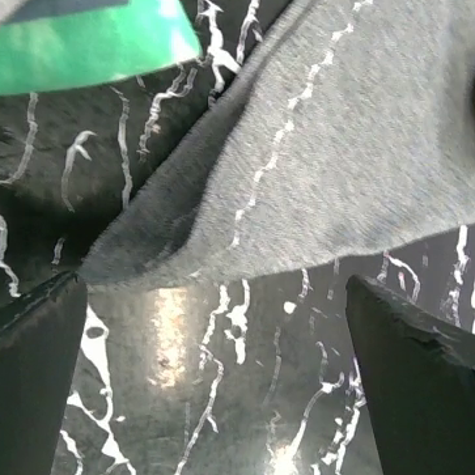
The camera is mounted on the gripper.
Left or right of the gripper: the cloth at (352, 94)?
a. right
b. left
a.
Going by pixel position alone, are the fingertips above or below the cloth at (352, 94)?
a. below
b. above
a.
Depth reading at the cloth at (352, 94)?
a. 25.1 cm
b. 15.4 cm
a.
